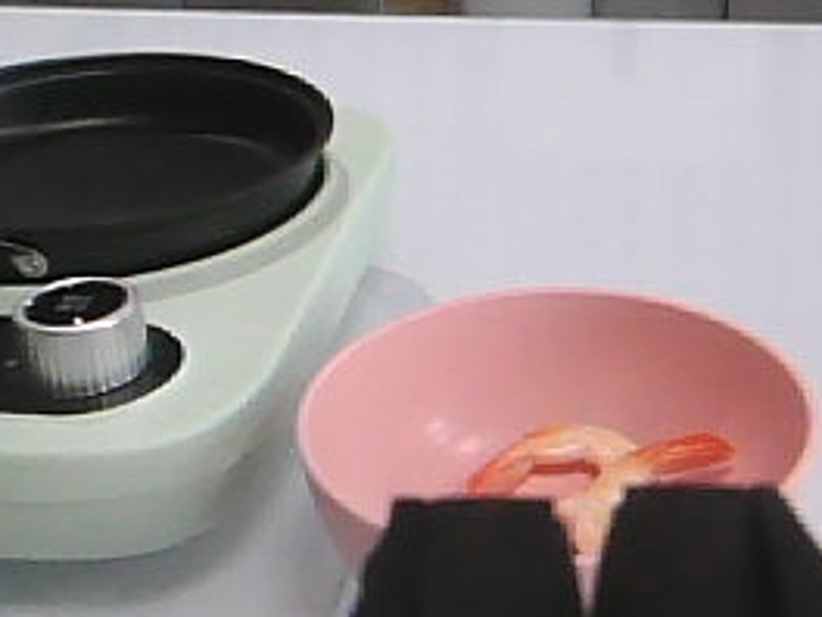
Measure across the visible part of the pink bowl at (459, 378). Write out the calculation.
Actual span ≈ 13.3 cm
Opposite edges: (304, 453), (787, 362)
Span in the image = sqrt((787 - 304)^2 + (453 - 362)^2) = 491 px
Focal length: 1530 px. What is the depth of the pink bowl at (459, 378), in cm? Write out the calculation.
Depth = focal length * actual span / span in the image = 1530 * 13.3 / 491 = 41.4 cm
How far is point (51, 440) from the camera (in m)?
0.380
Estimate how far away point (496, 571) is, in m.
0.101
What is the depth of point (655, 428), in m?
0.442
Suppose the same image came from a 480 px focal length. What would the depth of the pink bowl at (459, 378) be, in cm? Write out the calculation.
Depth = focal length * actual span / span in the image = 480 * 13.3 / 491 = 13.0 cm
